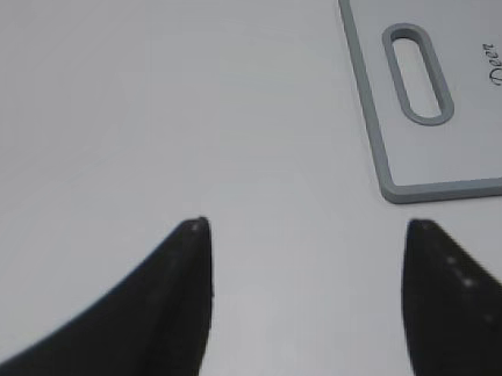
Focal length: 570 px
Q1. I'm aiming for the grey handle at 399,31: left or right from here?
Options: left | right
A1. right

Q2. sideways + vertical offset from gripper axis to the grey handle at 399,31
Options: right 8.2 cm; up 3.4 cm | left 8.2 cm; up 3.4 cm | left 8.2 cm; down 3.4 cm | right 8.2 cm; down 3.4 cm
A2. right 8.2 cm; down 3.4 cm

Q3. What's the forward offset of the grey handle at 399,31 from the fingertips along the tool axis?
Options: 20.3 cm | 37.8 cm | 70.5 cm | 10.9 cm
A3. 37.8 cm

